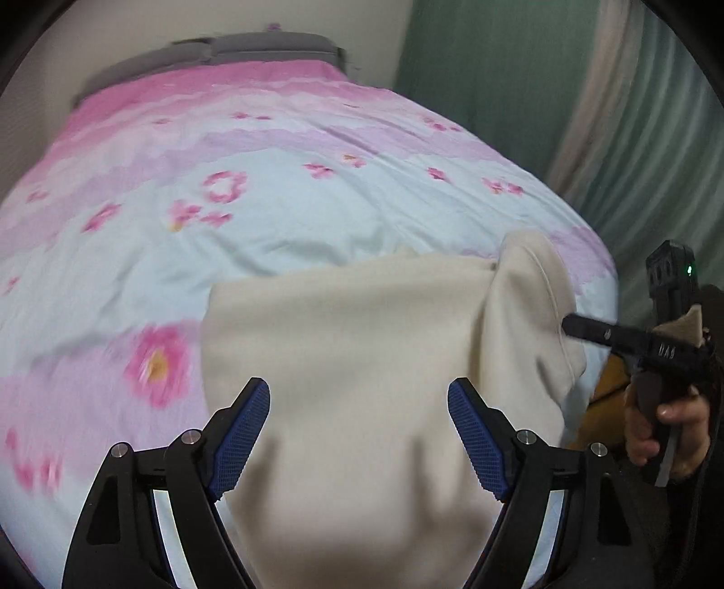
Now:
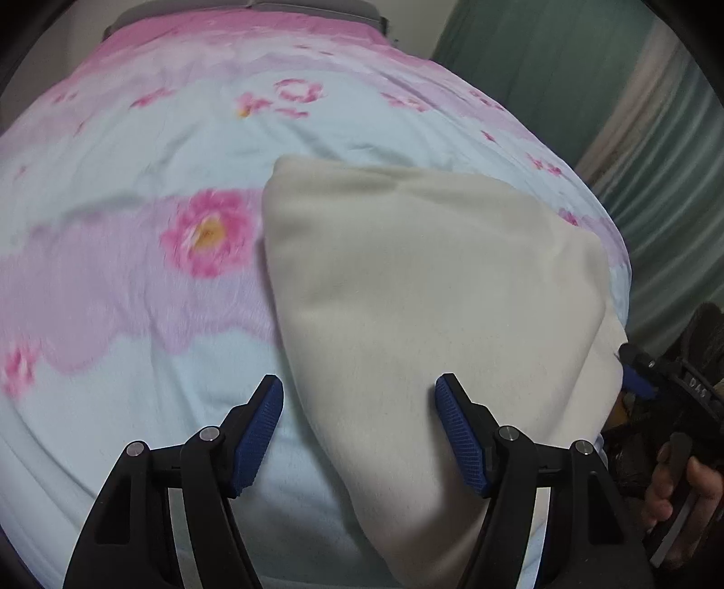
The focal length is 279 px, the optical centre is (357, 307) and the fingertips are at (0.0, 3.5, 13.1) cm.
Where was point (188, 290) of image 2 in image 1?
[151, 416]
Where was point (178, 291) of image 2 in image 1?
[144, 417]
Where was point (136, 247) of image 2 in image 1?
[109, 380]
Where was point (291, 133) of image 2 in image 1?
[215, 246]
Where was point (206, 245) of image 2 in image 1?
[157, 378]
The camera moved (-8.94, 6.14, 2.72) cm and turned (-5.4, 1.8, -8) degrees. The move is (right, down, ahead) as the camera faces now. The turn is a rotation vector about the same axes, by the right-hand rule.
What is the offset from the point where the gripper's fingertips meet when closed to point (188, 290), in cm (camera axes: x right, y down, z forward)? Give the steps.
Match in image 1: (151, 416)
Lens distortion: too large to triangulate
Depth by eye ≈ 14.7 cm
Right of the camera ≈ -10.3 cm
Down from the camera ≈ -1.0 cm
From the fingertips = (right, down, depth) - fingertips = (-10.3, -1.0, 14.7) - (0.0, 3.5, 13.1) = (-10.3, -4.5, 1.6) cm
Is that point where the fingertips would close? no
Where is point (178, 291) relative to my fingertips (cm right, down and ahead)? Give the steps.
Match in image 1: (144, 417)
Lens distortion: too large to triangulate
Depth by eye ≈ 14.4 cm
Right of the camera ≈ -10.9 cm
Down from the camera ≈ -1.0 cm
From the fingertips = (right, down, depth) - fingertips = (-10.9, -1.0, 14.4) - (0.0, 3.5, 13.1) = (-10.9, -4.5, 1.3) cm
Is that point where the fingertips would close? no
